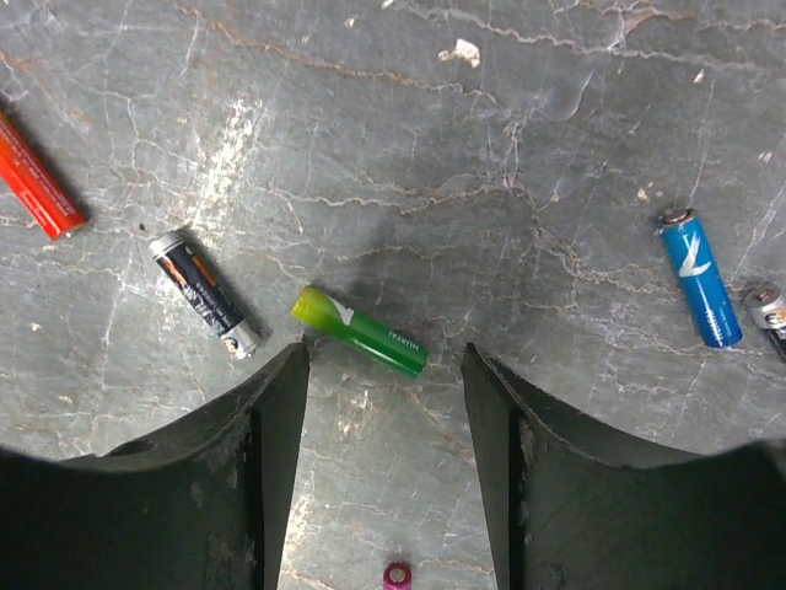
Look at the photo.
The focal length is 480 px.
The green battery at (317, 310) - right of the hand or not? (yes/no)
no
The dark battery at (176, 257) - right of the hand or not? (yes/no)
no
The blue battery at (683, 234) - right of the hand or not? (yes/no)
yes
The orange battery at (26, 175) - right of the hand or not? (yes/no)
no
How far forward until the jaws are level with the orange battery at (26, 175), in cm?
2.9
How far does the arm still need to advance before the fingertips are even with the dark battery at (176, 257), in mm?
15
